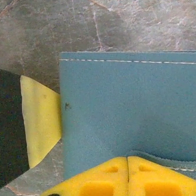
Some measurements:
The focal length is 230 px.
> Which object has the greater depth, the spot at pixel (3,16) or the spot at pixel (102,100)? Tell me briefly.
The spot at pixel (3,16), it's more distant.
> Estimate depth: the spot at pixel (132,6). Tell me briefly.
Maybe 9.8 cm.
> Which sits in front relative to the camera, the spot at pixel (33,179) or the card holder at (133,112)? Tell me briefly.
The card holder at (133,112) is nearer.
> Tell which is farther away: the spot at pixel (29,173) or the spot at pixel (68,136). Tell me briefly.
I think the spot at pixel (29,173).
